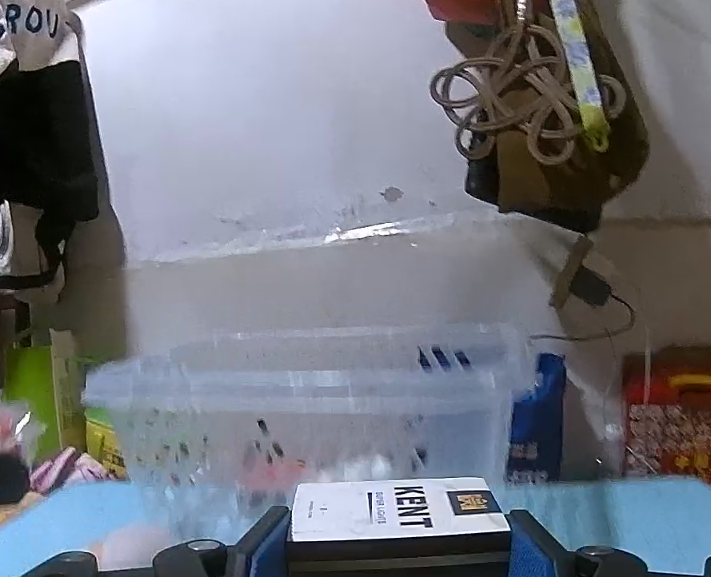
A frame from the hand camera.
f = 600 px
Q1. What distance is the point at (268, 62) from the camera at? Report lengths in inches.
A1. I'd estimate 45.8 in.

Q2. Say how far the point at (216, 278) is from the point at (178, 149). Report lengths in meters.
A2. They're about 0.297 m apart.

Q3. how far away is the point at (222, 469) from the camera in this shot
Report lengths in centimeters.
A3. The camera is 33.1 cm from the point at (222, 469).

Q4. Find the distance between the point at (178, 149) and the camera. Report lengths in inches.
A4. That's 48.4 in.

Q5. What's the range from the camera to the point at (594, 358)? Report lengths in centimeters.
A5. I'd say 100.8 cm.

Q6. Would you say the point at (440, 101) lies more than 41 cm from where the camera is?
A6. yep

